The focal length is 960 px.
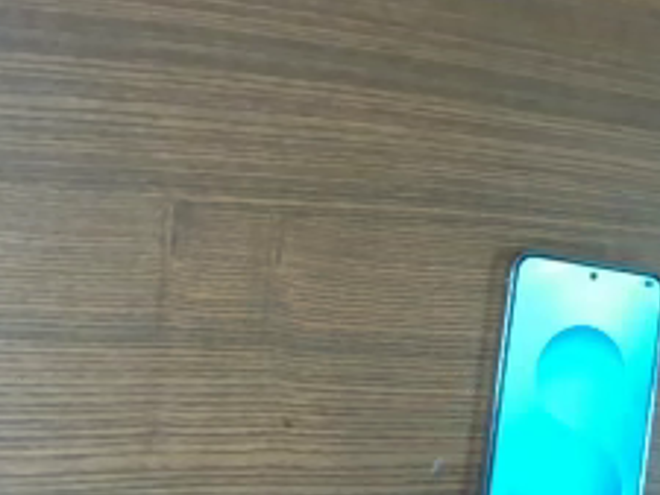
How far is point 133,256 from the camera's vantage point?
0.349 m

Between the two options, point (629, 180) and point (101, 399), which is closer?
point (101, 399)

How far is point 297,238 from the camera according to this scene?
36.2 cm

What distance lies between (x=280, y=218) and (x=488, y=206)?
8.2 cm

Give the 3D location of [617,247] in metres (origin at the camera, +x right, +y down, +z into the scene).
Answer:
(0.121, -0.001, 0.389)

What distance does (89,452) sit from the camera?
34.2 centimetres

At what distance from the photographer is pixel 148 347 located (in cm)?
34.8

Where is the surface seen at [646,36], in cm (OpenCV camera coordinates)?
(13.5, -9.1, 39.8)

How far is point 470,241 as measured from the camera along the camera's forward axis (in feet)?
1.232

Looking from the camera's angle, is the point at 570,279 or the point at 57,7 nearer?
the point at 57,7

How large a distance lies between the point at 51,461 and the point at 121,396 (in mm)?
31

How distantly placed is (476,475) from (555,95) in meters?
0.159

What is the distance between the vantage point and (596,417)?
14.69 inches

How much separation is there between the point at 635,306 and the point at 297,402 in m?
0.142

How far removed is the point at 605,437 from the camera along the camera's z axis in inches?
14.70

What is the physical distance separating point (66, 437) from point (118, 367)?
0.094 ft

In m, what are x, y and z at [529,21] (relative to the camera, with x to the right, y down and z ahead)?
(0.081, -0.092, 0.387)

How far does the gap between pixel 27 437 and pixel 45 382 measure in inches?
0.76

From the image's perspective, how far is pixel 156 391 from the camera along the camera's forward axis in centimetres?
34.8

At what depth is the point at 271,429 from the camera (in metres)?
0.355
